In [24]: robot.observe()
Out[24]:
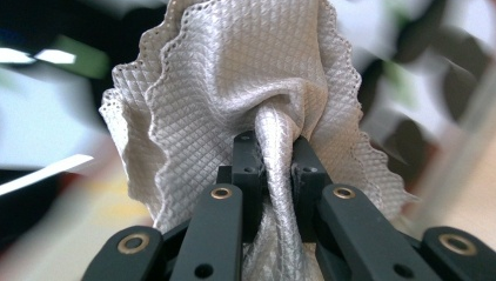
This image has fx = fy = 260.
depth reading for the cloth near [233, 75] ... 92 mm
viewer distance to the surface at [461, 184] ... 147 mm
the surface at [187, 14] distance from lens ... 88 mm
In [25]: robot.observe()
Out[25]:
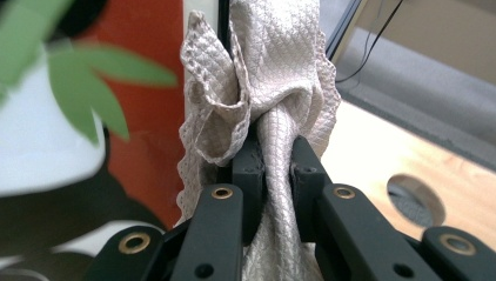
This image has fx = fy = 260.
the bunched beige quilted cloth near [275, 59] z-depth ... 94 mm
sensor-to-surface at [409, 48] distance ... 1167 mm
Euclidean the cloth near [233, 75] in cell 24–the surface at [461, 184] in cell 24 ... 148 mm
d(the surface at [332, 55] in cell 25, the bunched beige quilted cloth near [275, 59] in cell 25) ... 1474 mm
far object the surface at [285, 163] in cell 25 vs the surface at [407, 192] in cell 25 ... the surface at [407, 192] in cell 25
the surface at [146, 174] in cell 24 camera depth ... 106 mm
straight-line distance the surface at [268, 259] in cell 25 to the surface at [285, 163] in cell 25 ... 30 mm
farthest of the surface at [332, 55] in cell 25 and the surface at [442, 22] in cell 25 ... the surface at [332, 55] in cell 25
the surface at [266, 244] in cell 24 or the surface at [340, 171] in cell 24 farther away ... the surface at [340, 171] in cell 24
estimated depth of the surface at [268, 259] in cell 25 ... 75 mm
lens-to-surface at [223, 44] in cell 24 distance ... 87 mm
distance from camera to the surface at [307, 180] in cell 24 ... 77 mm
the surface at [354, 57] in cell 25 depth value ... 1378 mm
